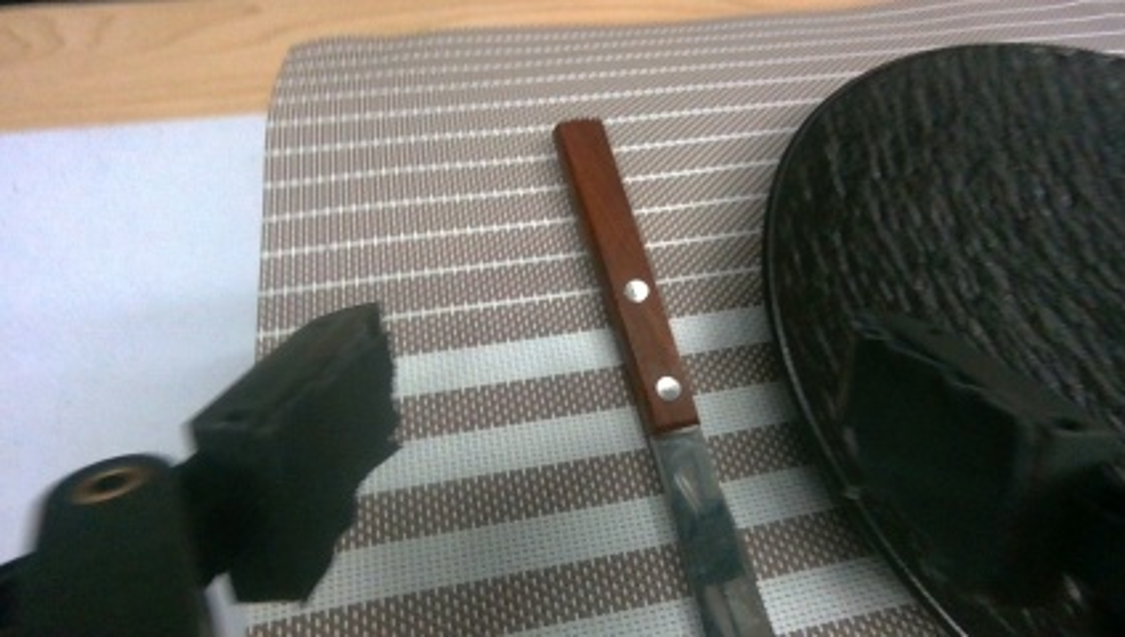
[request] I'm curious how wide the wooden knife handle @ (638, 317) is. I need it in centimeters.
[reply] Measured across, the wooden knife handle @ (638, 317) comes to 1.2 cm.
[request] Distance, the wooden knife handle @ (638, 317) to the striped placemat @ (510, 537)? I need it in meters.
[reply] The distance separating the wooden knife handle @ (638, 317) and the striped placemat @ (510, 537) is roughly 0.061 m.
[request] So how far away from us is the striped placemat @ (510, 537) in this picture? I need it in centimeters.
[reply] The camera is separated from the striped placemat @ (510, 537) by 13.1 cm.
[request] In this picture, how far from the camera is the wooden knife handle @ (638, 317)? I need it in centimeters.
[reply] In this image, the depth of the wooden knife handle @ (638, 317) is roughly 14.7 cm.
